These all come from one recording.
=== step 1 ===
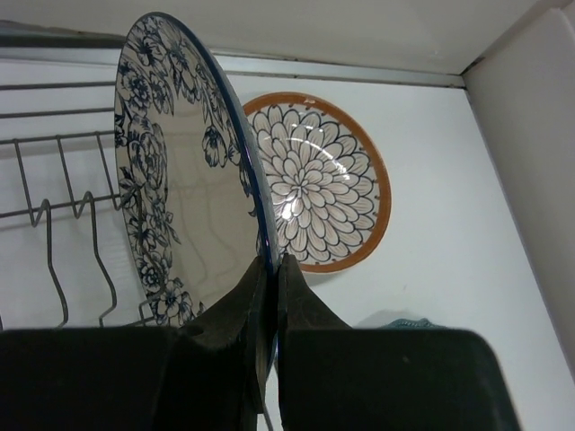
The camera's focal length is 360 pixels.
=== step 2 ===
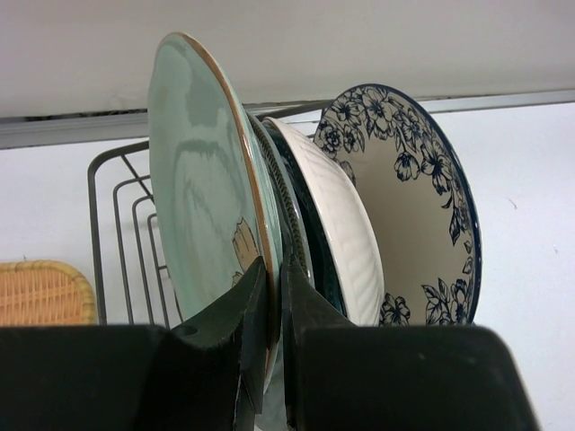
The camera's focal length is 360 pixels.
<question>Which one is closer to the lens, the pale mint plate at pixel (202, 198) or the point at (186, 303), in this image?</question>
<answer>the pale mint plate at pixel (202, 198)</answer>
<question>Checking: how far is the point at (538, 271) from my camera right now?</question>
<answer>395mm</answer>
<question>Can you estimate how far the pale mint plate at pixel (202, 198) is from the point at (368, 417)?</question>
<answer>202mm</answer>
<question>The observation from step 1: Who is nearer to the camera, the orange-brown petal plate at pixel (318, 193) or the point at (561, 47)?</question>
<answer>the orange-brown petal plate at pixel (318, 193)</answer>
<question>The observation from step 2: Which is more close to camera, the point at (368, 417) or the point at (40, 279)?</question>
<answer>the point at (368, 417)</answer>
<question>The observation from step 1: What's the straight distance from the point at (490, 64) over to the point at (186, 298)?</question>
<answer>643mm</answer>
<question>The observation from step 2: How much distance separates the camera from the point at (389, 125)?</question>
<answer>249mm</answer>
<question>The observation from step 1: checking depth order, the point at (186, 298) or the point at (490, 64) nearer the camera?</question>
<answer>the point at (186, 298)</answer>
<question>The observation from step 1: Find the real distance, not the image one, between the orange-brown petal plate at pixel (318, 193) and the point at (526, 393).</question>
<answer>380mm</answer>
